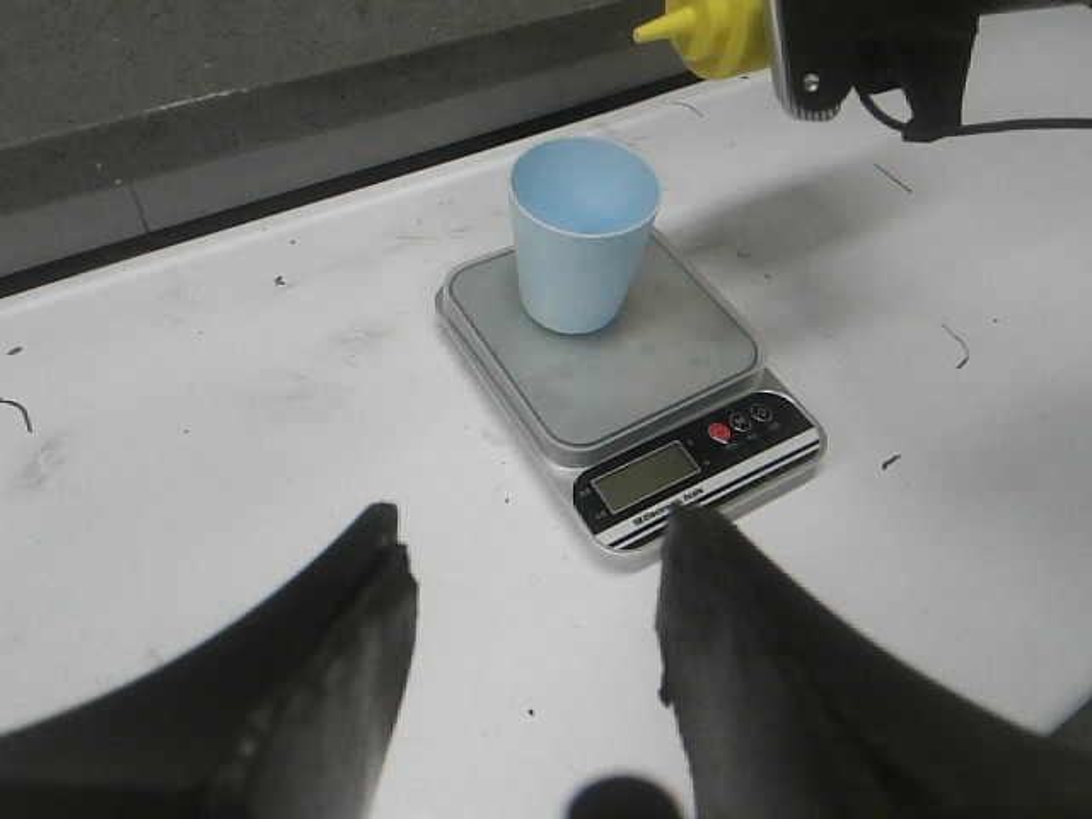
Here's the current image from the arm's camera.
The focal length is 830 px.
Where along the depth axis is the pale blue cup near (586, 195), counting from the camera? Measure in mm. 440 mm
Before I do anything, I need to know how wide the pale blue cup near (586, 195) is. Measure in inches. 2.5 in
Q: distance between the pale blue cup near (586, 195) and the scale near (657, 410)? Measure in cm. 11.9 cm
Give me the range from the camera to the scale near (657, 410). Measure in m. 0.428 m
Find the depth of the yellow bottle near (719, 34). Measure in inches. 14.8 in
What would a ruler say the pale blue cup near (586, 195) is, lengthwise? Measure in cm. 9.9 cm
